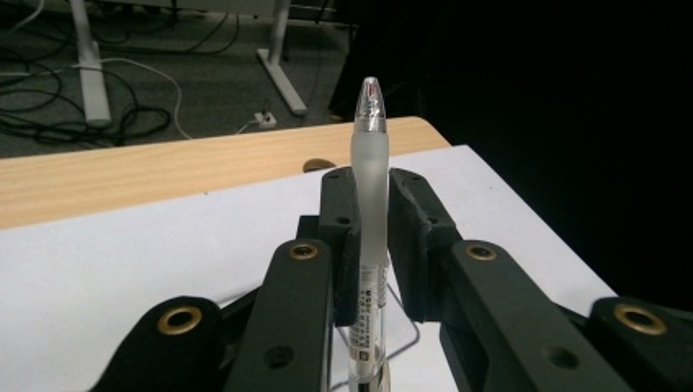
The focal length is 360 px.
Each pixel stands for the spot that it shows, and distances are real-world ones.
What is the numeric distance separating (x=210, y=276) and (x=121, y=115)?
1.229 meters

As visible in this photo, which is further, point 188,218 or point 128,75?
point 128,75

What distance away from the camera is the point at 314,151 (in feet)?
1.519

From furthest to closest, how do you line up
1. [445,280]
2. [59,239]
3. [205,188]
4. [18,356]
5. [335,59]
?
[335,59] → [205,188] → [59,239] → [18,356] → [445,280]

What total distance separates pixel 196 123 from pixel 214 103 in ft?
0.494

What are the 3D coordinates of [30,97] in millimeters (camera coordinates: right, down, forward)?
(-1052, -330, 1171)

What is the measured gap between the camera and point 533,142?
0.930 metres

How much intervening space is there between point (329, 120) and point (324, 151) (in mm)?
1171

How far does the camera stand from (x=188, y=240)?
30.1 cm

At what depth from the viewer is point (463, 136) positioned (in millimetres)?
1175

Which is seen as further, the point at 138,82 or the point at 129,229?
the point at 138,82

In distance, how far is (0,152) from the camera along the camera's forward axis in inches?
40.07

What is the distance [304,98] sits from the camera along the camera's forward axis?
1658 millimetres

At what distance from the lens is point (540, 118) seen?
0.909 m

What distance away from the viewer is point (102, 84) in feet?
4.181

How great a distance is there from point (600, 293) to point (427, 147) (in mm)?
292

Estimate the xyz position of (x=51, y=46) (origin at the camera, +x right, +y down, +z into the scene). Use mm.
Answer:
(-1140, -579, 1360)

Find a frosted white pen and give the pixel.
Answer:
[371, 203]
